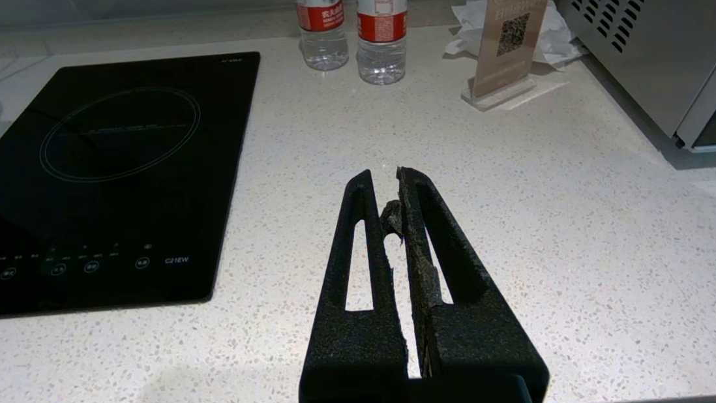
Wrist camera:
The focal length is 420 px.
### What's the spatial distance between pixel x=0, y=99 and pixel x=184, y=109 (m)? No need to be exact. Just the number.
0.28

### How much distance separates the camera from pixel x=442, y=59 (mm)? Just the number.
597

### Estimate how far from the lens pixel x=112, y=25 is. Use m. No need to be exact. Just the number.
0.65

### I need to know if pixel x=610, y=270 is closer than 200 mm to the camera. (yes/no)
No.

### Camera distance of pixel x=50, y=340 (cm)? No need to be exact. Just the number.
33

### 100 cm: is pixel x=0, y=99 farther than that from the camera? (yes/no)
No.

